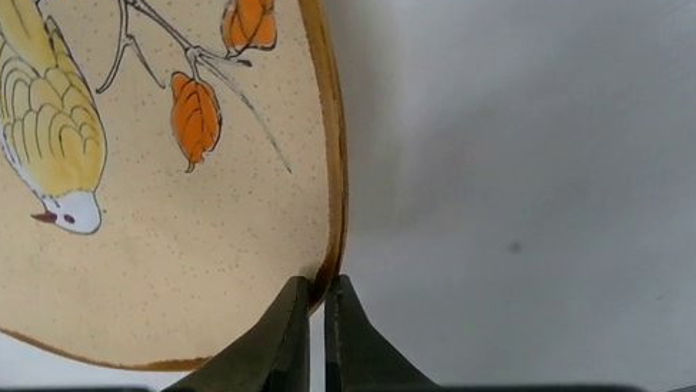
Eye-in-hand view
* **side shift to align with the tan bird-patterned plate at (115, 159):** left by 5.5 centimeters
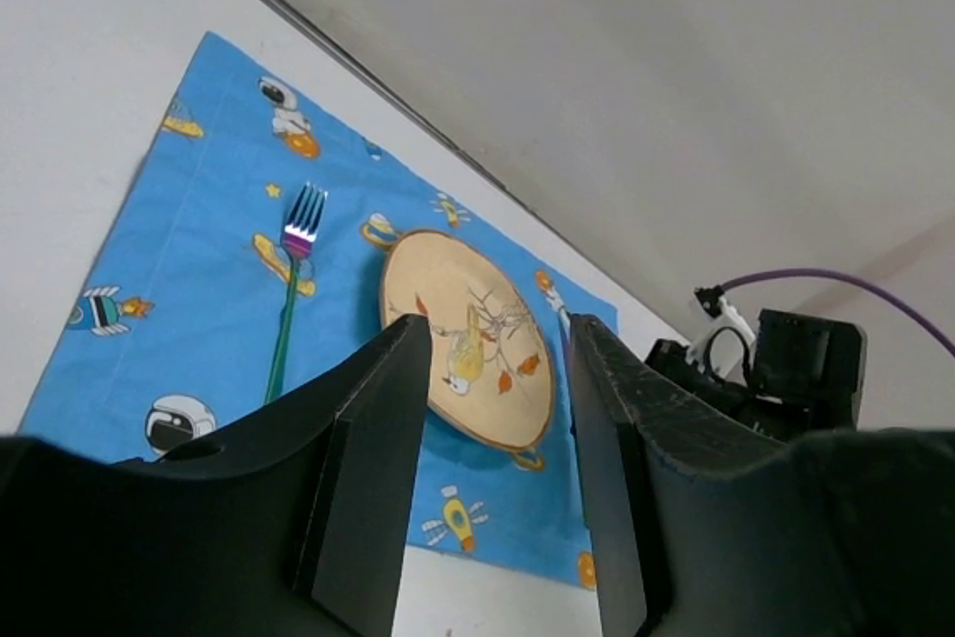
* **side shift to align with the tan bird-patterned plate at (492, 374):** left by 1.8 centimeters
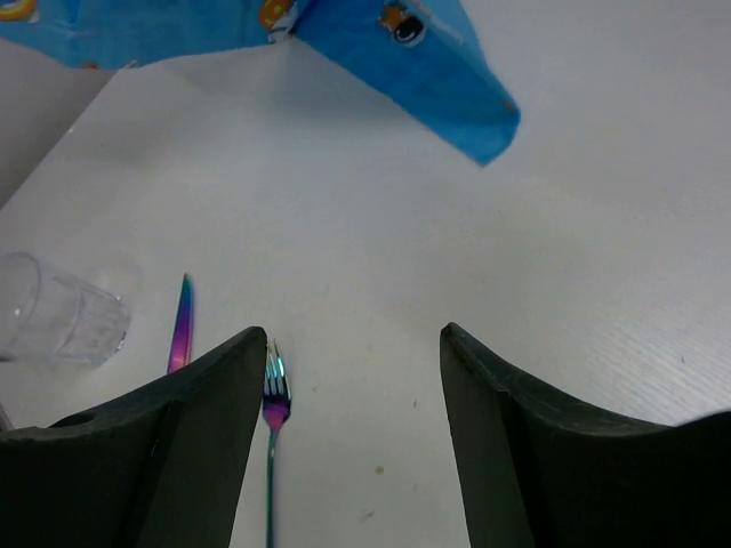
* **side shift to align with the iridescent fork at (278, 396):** left by 5.9 centimeters
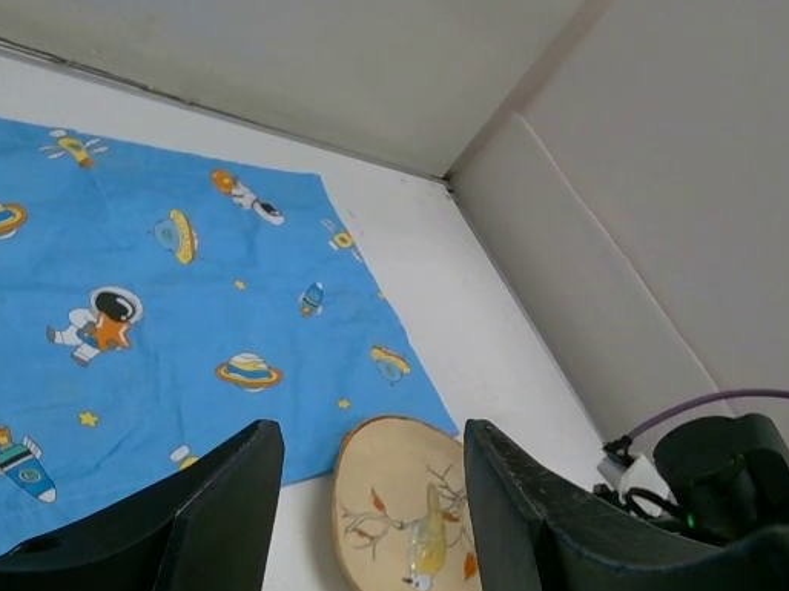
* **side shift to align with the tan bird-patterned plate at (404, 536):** right by 1.5 centimeters
